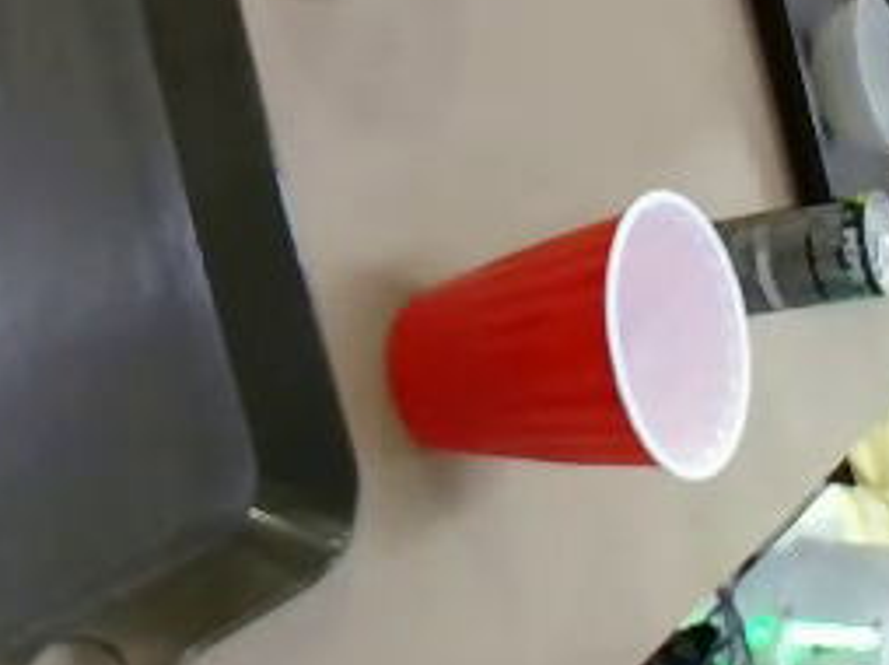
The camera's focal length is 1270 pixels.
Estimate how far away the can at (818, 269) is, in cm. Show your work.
Actual size: about 4.7 cm
Edges: (806, 207), (826, 303)
Apparent size = sqrt((826 - 806)^2 + (303 - 207)^2) = 98 px
Distance from the camera = focal length * actual size / apparent size = 1270 * 4.7 / 98 = 60.9 cm
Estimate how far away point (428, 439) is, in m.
0.459
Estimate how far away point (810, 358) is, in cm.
79.6
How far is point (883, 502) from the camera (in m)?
1.741
